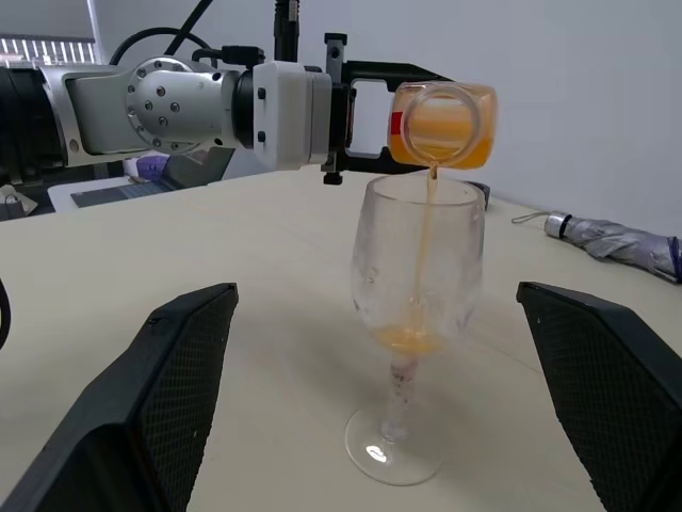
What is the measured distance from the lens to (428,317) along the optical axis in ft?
0.682

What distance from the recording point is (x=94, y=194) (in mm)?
1001

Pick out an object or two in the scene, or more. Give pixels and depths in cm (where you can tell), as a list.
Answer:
- tipped bottle [443, 126]: 20.0 cm
- wine glass [416, 289]

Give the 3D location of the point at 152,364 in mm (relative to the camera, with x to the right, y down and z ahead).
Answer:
(-28, 16, 64)

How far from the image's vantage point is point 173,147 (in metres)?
0.254

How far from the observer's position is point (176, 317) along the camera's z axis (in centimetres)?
7.5

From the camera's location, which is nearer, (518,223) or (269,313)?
(269,313)

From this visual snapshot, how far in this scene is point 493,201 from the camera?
27.99 inches

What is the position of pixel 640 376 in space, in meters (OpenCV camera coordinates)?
(0.046, 0.018, 0.063)

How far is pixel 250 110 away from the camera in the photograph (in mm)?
236

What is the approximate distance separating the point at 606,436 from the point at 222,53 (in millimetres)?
257

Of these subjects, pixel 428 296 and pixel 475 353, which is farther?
pixel 475 353

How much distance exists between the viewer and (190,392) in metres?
0.072

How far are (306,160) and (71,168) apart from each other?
0.153 m

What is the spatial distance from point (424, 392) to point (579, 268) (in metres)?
0.313

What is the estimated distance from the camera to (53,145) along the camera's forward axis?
23.8 centimetres

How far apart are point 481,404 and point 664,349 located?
0.898 ft

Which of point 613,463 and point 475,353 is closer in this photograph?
point 613,463
